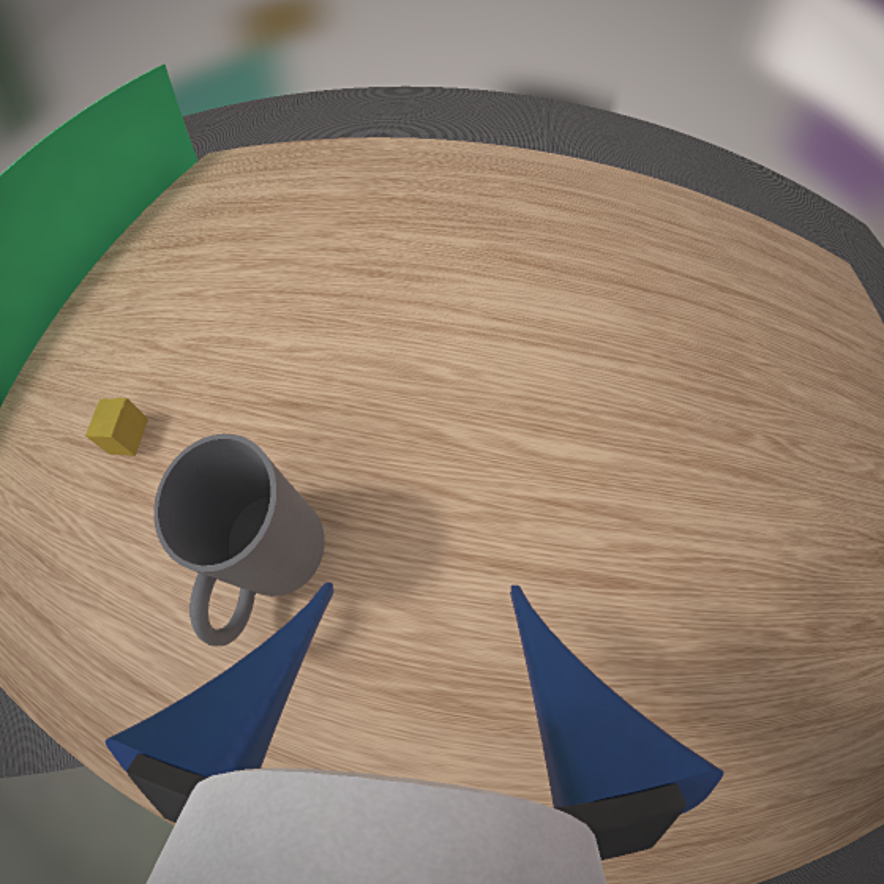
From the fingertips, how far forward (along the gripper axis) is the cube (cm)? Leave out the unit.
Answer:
13.9
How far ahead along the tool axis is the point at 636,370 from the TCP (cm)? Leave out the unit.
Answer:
21.9
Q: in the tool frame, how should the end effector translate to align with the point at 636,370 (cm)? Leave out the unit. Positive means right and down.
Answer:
16.8, -6.3
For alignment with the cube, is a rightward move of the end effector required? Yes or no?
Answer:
no
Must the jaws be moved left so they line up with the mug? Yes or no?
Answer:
yes
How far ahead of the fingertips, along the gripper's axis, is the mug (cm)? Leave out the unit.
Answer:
11.4
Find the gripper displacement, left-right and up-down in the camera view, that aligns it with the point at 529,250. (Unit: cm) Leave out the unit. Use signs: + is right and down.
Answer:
9.2, -18.2
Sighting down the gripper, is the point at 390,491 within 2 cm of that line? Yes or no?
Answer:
no
